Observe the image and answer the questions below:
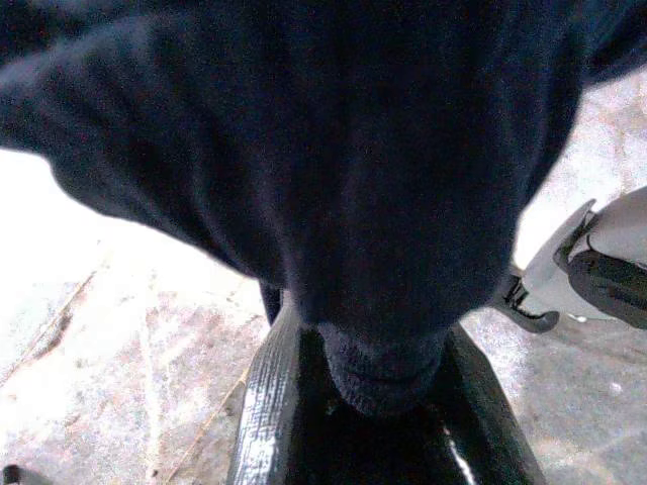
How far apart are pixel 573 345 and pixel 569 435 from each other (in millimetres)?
138

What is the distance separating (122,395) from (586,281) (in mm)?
660

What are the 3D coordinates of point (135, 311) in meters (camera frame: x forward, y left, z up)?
(0.672, 0.315, -0.118)

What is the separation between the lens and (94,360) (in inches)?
25.93

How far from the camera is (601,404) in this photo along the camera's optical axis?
2.065 feet

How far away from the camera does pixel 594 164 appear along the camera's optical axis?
0.72m

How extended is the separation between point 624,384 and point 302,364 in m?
0.77

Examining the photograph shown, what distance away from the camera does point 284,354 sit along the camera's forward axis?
0.207ft

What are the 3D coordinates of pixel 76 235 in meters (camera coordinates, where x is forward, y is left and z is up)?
(0.706, 0.435, 0.009)

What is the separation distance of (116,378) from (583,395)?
0.74 m

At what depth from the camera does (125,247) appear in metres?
0.70

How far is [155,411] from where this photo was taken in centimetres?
63.9

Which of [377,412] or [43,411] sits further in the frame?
[43,411]

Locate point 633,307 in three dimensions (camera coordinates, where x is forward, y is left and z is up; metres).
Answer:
(0.313, -0.239, -0.052)

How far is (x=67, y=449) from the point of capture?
632 mm

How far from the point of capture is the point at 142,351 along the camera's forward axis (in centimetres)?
65.8

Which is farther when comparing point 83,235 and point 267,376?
point 83,235

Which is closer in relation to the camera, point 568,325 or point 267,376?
point 267,376

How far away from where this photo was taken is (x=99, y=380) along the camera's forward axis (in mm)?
652

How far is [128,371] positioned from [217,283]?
19.8cm

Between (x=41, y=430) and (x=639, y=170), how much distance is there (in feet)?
3.60
